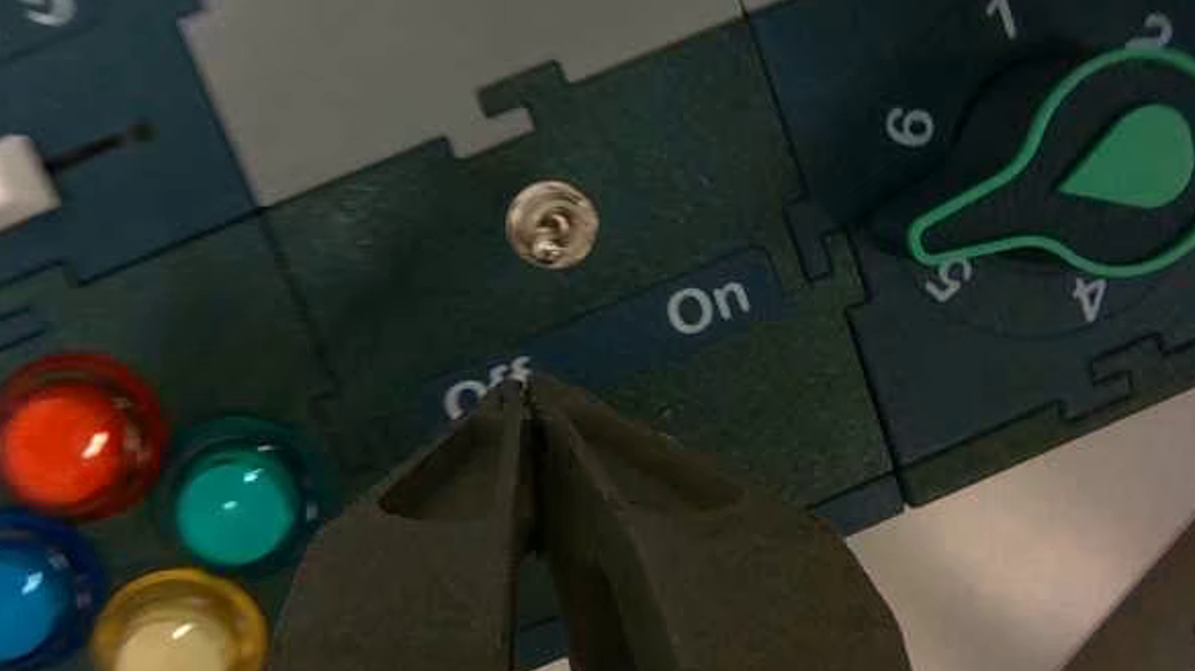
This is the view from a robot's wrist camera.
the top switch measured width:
1.8 cm.
